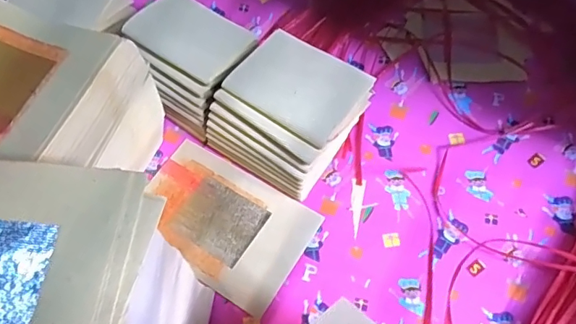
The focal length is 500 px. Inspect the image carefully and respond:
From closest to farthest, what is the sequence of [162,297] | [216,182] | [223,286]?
[162,297]
[223,286]
[216,182]

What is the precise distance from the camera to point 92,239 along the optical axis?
351 mm

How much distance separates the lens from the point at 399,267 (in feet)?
2.040

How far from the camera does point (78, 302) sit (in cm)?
33.3

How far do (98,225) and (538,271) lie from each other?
1.713ft

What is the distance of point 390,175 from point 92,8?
1.603 feet

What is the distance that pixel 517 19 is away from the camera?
77.5cm

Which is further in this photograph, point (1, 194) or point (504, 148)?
point (504, 148)

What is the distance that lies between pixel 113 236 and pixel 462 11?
644 millimetres

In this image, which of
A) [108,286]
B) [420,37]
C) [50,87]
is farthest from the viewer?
[420,37]

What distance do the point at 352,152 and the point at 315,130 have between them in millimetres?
119

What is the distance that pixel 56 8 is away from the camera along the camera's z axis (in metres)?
0.711

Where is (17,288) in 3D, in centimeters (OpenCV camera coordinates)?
(-18.4, 8.7, 33.7)

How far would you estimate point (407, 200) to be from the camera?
659 millimetres

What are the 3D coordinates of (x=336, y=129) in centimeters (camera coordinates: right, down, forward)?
(5.8, -4.0, 59.7)

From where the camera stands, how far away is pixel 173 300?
18.11 inches

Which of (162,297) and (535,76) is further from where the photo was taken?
(535,76)

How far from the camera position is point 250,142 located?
0.634m

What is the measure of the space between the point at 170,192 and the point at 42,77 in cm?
23.6

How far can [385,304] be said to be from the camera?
599 millimetres

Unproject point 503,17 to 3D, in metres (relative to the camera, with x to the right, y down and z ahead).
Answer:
(0.337, -0.226, 0.776)

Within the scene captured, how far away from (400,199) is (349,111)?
14.7 cm

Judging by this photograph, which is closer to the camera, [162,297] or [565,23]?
[162,297]
